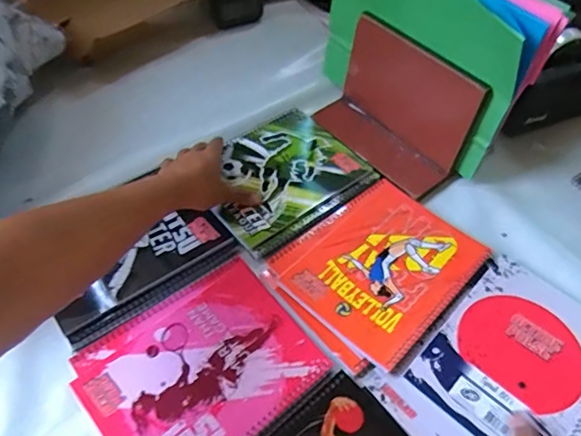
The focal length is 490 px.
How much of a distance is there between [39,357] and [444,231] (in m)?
0.44

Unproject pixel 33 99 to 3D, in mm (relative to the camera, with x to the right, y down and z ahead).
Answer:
(-350, -162, 670)

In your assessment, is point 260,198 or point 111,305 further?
point 260,198

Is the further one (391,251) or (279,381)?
(391,251)

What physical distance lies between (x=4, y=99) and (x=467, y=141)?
0.55 m

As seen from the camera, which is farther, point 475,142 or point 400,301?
point 475,142

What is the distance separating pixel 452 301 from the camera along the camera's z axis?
1.665ft

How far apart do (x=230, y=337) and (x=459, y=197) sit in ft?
1.10

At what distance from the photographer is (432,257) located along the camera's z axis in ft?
1.77

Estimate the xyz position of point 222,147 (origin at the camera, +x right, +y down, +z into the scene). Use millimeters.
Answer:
(-85, -88, 614)

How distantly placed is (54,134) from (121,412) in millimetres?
414

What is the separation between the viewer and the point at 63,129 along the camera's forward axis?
683 millimetres

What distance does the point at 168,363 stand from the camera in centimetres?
45.7

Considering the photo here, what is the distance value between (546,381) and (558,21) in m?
0.34

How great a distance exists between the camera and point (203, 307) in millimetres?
494

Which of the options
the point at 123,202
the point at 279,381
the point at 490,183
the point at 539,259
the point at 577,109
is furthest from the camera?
the point at 577,109

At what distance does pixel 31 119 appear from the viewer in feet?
2.17

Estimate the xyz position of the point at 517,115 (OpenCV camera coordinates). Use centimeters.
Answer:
(30.7, -13.8, 66.4)

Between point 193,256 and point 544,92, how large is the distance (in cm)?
50.4

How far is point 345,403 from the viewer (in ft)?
1.45

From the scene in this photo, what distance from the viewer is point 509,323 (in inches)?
19.48

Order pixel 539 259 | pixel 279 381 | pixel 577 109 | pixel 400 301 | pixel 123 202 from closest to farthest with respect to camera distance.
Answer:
1. pixel 123 202
2. pixel 279 381
3. pixel 400 301
4. pixel 539 259
5. pixel 577 109

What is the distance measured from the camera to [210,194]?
0.53 metres
